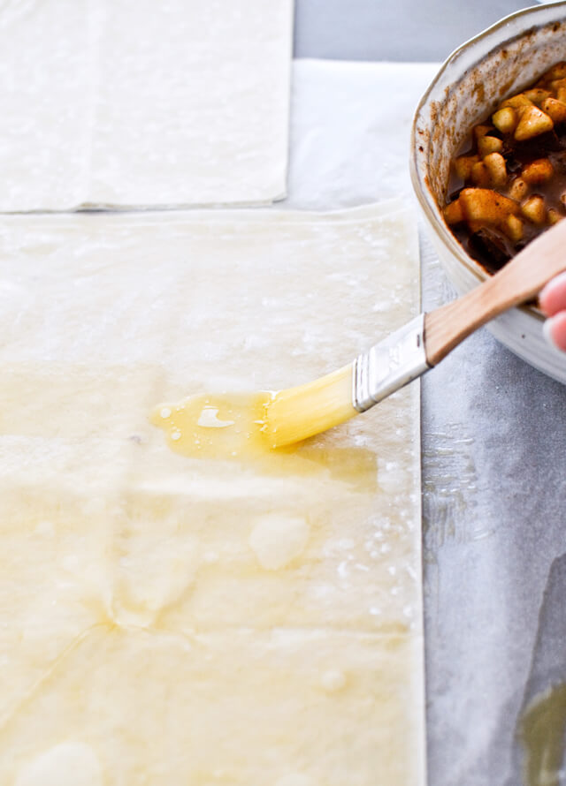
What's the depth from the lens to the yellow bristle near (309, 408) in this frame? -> about 49.0 cm
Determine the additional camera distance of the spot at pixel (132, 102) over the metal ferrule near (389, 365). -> about 21.1 cm
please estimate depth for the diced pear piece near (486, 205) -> about 47.9 cm
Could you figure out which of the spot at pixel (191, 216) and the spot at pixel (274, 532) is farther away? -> the spot at pixel (191, 216)
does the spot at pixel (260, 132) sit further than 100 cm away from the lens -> no
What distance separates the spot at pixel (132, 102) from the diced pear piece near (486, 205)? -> about 28.2 cm
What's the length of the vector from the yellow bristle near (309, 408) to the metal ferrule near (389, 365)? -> about 5.4 cm
